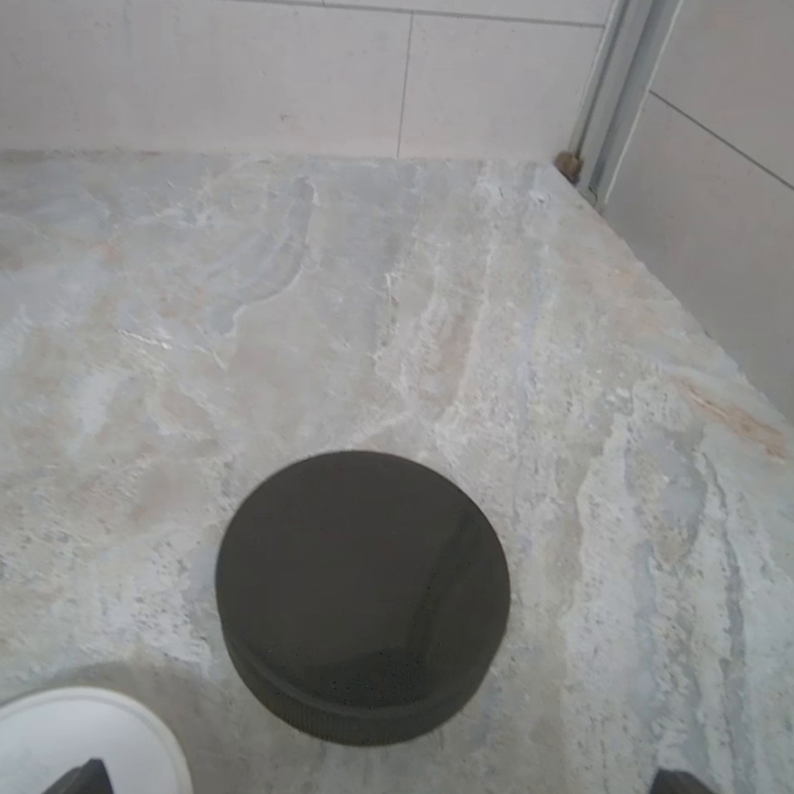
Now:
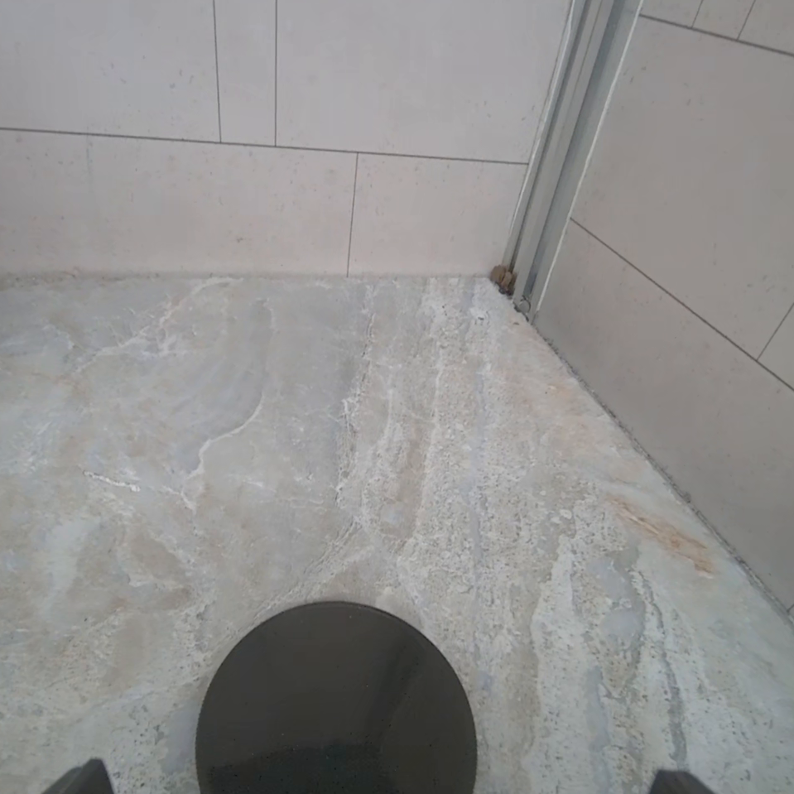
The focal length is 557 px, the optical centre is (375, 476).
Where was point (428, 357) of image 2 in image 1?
[479, 236]
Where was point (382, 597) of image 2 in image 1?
[418, 458]
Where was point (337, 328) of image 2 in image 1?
[382, 206]
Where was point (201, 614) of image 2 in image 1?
[229, 463]
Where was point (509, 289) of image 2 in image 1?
[574, 177]
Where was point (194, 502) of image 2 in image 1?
[226, 362]
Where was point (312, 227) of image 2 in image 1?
[360, 103]
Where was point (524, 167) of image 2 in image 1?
[599, 31]
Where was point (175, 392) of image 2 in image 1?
[211, 260]
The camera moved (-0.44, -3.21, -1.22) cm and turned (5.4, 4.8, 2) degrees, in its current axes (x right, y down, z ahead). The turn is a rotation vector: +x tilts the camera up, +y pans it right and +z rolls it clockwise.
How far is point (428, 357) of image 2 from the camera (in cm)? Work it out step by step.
In image 1: (479, 236)
Lens distortion: small, but non-square pixels can throw off triangulation
Estimated depth ~ 36.4 cm
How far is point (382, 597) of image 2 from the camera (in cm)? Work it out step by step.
In image 1: (418, 458)
Lens distortion: small, but non-square pixels can throw off triangulation
Estimated depth ~ 22.8 cm
